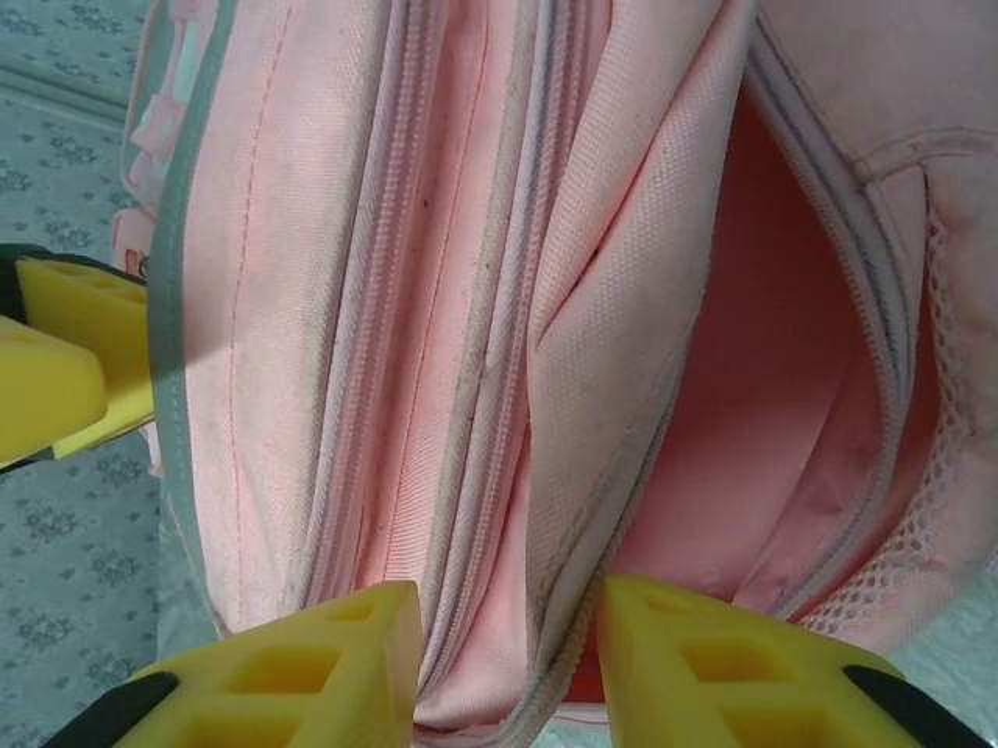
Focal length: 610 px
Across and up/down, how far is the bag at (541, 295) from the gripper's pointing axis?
It's 5 millimeters right and 43 millimeters up.
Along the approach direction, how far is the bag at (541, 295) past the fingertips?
20 millimeters along the approach axis.
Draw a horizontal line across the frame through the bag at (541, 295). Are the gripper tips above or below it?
In the frame, the gripper tips are below the bag at (541, 295).
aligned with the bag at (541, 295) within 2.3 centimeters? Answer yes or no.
No
